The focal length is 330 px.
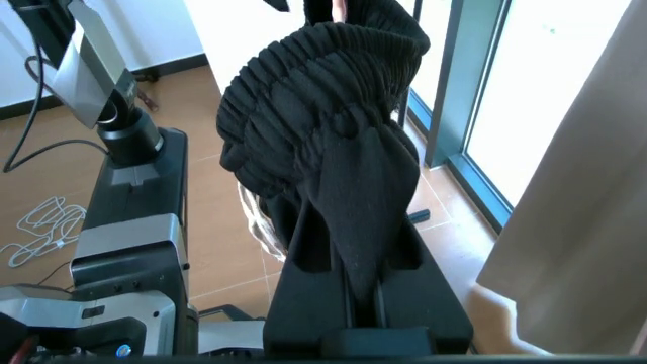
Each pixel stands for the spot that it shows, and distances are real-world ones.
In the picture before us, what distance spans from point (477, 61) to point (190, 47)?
6.897 ft

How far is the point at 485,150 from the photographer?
1.43 meters

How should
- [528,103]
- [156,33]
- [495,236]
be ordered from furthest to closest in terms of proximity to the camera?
[156,33] > [495,236] > [528,103]

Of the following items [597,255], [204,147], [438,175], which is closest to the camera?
[597,255]

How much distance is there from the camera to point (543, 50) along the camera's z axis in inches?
39.53

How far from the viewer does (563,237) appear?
2.671ft

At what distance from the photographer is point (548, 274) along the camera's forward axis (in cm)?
88.9

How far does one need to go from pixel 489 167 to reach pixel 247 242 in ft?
3.69

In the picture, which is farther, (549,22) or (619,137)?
(549,22)

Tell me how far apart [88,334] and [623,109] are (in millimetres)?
904

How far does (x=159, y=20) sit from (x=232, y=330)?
2.25 meters

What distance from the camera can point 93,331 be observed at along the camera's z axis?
407 millimetres

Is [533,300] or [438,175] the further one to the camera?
[438,175]

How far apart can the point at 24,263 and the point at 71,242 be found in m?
0.21

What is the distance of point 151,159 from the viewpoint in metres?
0.57

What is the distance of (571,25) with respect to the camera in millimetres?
890

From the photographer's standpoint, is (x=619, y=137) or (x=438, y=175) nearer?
(x=619, y=137)

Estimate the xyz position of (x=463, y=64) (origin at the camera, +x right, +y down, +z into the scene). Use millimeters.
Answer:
(537, -444, 1218)

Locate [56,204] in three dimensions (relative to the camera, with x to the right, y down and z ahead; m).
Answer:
(-1.449, 0.124, 1.761)

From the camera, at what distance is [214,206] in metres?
1.59

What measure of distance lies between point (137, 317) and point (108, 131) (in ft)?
0.98

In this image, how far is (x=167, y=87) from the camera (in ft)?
7.95

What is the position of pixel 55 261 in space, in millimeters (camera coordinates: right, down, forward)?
(-1248, 373, 1510)
